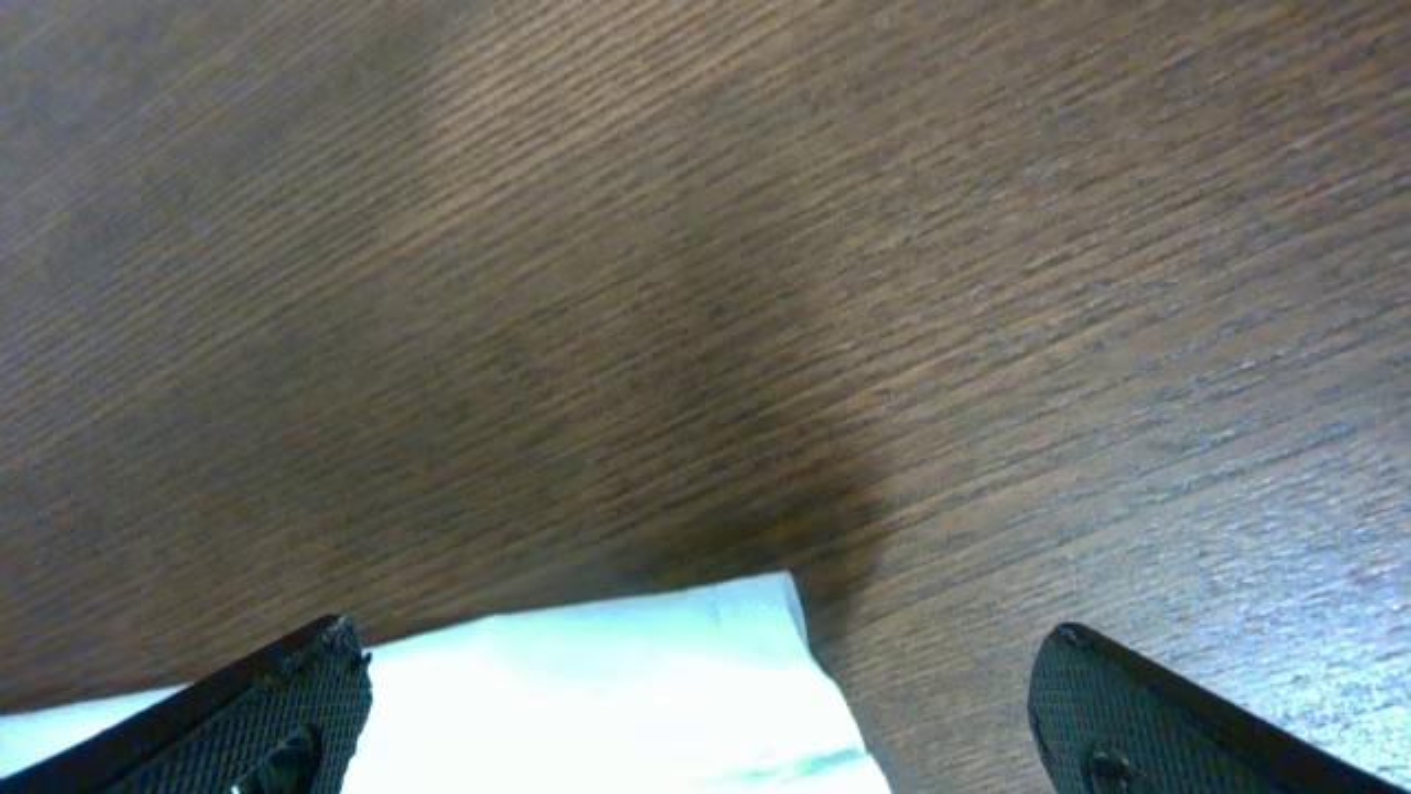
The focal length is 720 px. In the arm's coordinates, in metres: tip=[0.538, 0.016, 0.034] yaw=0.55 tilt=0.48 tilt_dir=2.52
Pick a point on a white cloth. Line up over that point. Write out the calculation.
White cloth: at (653, 693)
Going straight down, the gripper lands at: (741, 582)
Error right in the image ≈ -0.018 m
Error up in the image ≈ -0.023 m
Image right, in the arm's axes = (cos(yaw), sin(yaw)) = (cos(0.55), sin(0.55)) = (0.853, 0.523)
Image up, in the arm's axes = (-sin(yaw), cos(yaw)) = (-0.523, 0.853)
Move = error right × image right + error up × image up = -0.018 × (0.853, 0.523) + (-0.023) × (-0.523, 0.853) = (-0.003, -0.029) m
Target = tip + move = (0.538, 0.016) + (-0.003, -0.029) = (0.535, -0.013) m
Length of the move = √((-0.003)² + (-0.029)²) = 0.029 m
Lined up to begin with (within 0.02 m)? 0.029 ≥ 0.02, so no
